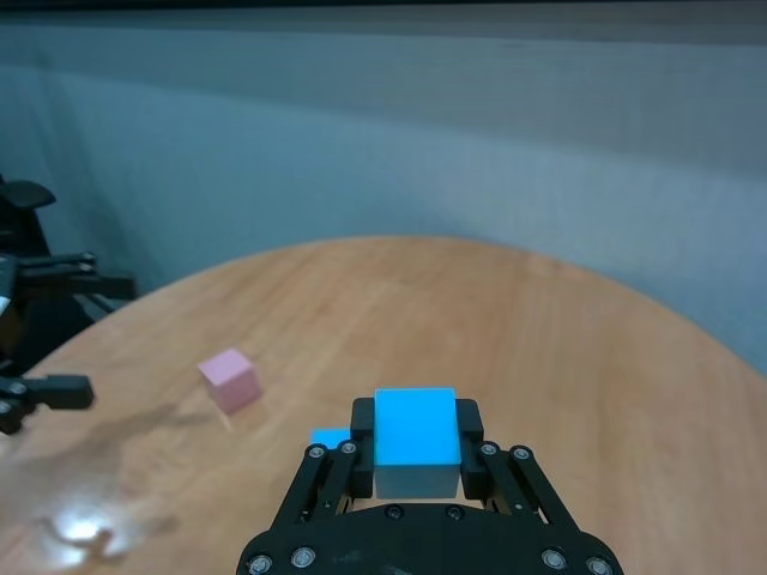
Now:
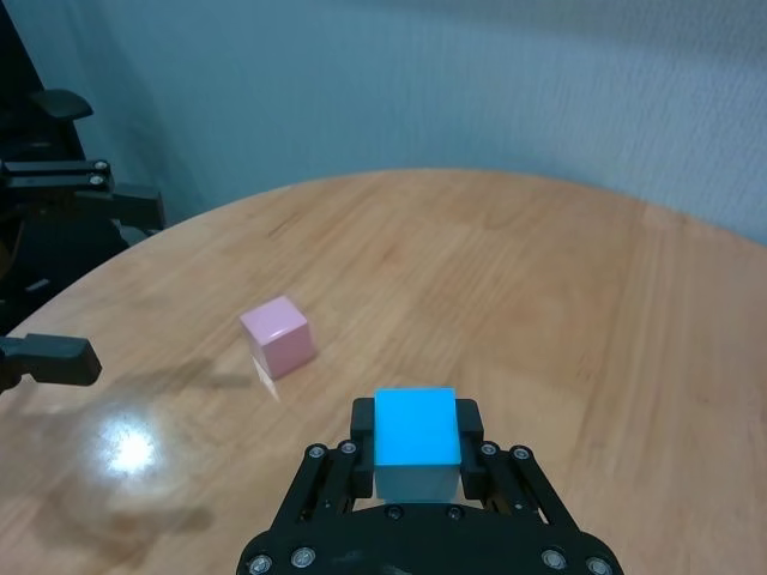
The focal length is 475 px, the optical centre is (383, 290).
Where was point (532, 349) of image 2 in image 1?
[434, 374]
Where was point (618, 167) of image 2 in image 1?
[507, 226]
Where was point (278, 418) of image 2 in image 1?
[231, 444]
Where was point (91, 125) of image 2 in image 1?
[53, 211]
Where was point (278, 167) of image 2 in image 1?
[233, 241]
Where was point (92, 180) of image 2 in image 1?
[83, 267]
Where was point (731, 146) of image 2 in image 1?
[581, 207]
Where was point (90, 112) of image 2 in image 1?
[53, 200]
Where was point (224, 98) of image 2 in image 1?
[181, 183]
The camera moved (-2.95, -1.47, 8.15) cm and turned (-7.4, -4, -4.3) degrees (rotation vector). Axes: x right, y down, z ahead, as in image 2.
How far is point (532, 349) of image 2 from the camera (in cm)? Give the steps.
In image 1: (434, 374)
Lens distortion: small
Corrected for the turn = (434, 374) rotated by (7.4, 4, 4.3) degrees = (463, 317)
Parallax in x = 463 - 532 = -69 px
Pixels from centre = 463 - 383 = 80 px
Depth = (focal length * move right - pixels from centre * move ahead) / parallax = (475 * (-2.95) - 80 * 8.15) / (-69) = (-1401.25 - 652) / (-69) = -2053.25 / (-69) = 29.8 cm
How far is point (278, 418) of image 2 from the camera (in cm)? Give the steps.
In image 1: (231, 444)
Lens distortion: small
Corrected for the turn = (231, 444) rotated by (7.4, 4, 4.3) degrees = (263, 366)
Parallax in y = 366 - 418 = -52 px
Pixels from centre = 366 - 290 = 76 px
Depth = (focal length * move down - pixels from centre * move ahead) / parallax = (475 * (-1.47) - 76 * 8.15) / (-52) = (-698.25 - 619.4) / (-52) = -1317.65 / (-52) = 25.3 cm
